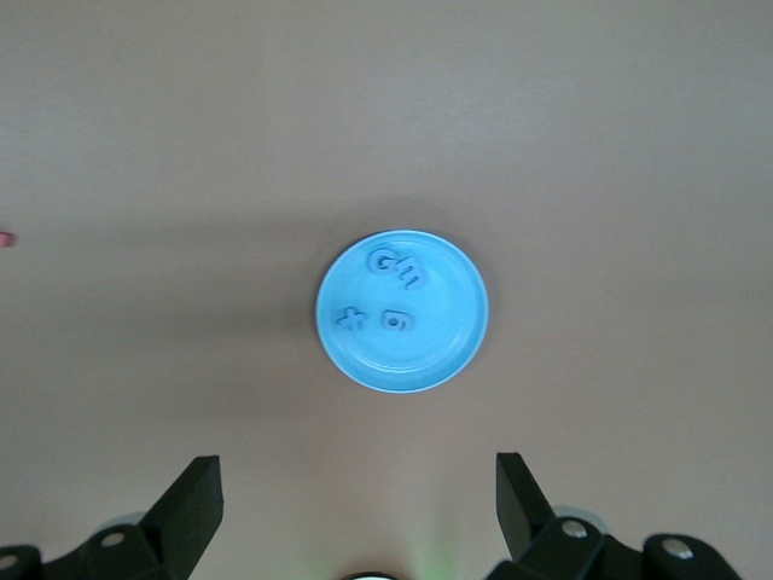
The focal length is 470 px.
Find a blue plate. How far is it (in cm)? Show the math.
Location: (401, 301)
Edge pixels: (317, 311), (487, 311)
Size in pixels = 487 - 317 = 170 px
Real size ≈ 19.8 cm
Depth = focal length × real size / size in pixels = 470 × 19.8 / 170 = 54.7 cm
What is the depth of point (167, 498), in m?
0.121
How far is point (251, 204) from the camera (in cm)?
52.4
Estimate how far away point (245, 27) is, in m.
0.477
